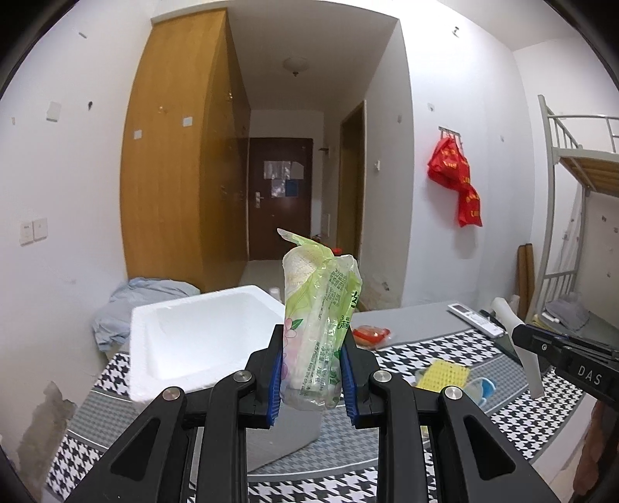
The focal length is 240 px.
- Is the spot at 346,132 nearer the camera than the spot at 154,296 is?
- nope
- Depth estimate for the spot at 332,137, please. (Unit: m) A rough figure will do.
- ~3.0 metres
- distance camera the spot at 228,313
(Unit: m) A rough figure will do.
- ~0.3 metres
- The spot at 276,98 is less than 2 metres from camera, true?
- nope
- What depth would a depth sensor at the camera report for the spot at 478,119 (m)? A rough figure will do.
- ~1.2 metres
